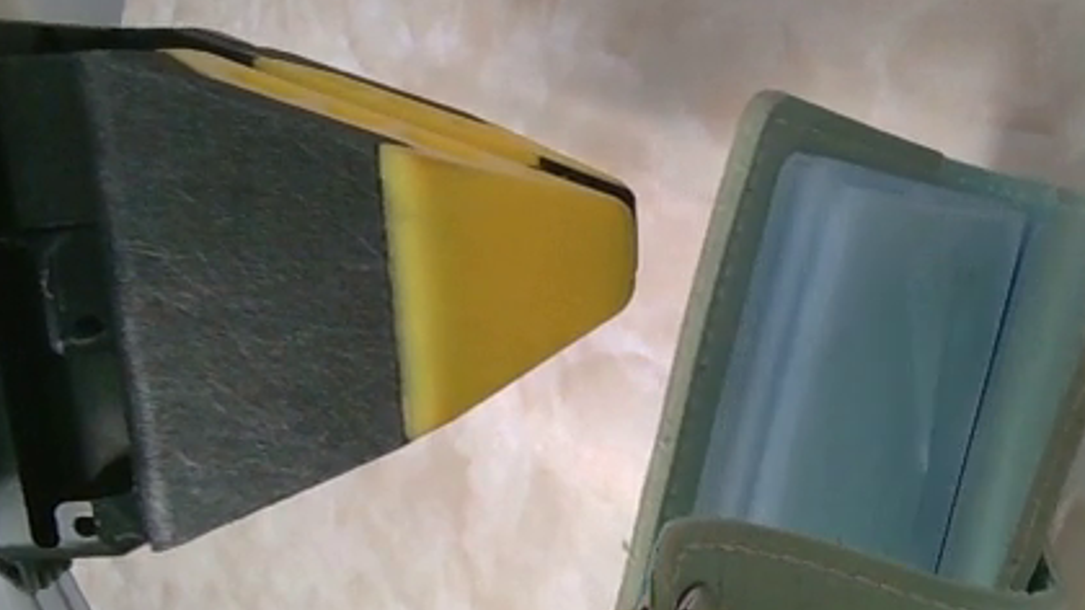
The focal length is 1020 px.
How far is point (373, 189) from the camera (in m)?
0.114
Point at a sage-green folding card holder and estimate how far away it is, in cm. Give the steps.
Pixel: (902, 319)
Endpoints: (677, 355), (1067, 469)
Size in pixels = √((1067 − 677)² + (469 − 355)²) = 406 px
Real size ≈ 5.4 cm
Depth = focal length × real size / size in pixels = 1020 × 5.4 / 406 = 13.6 cm
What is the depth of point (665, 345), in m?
0.240
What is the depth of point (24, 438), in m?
0.124
